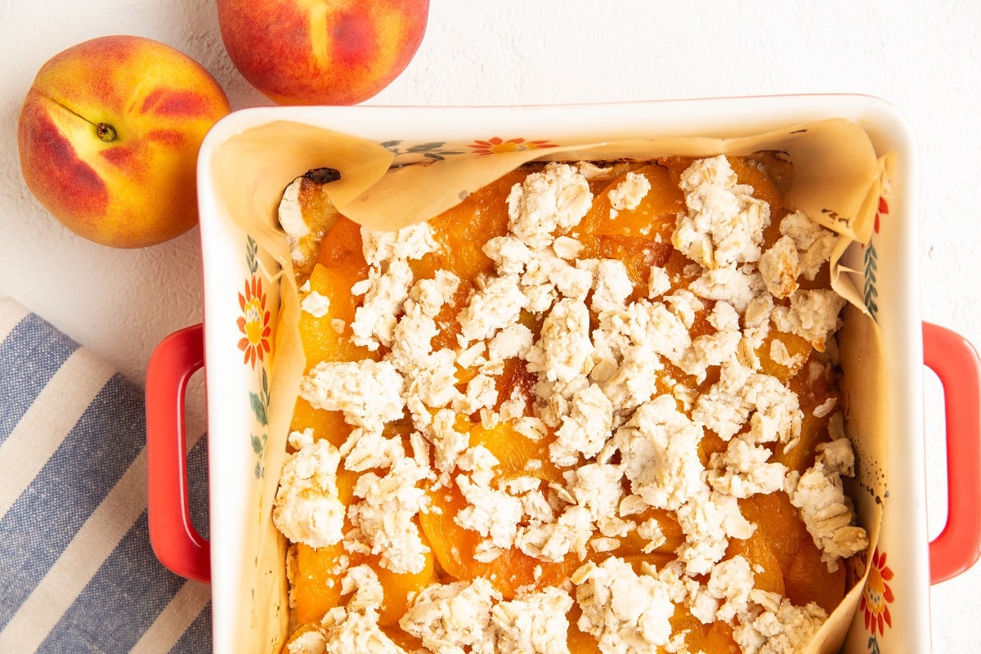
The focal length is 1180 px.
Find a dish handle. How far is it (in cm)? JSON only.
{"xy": [172, 454], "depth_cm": 39.1}
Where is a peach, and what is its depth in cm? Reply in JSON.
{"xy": [118, 138], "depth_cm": 39.6}
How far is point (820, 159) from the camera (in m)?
0.374
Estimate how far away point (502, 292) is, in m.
0.384
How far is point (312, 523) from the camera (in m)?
0.381
